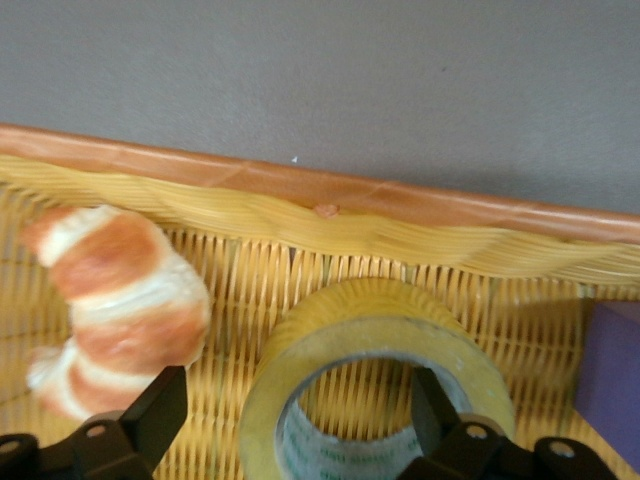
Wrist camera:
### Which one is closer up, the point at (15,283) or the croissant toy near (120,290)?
The croissant toy near (120,290) is closest.

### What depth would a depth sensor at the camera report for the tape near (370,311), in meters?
It's 0.152 m away.

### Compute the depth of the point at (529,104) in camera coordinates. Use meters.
Close to 0.184 m.

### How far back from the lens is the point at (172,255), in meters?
The depth is 0.168 m.

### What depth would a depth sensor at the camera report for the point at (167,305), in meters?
That's 0.157 m.

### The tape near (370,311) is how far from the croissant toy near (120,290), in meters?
The distance is about 0.098 m.

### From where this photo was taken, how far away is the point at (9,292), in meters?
About 0.177 m.

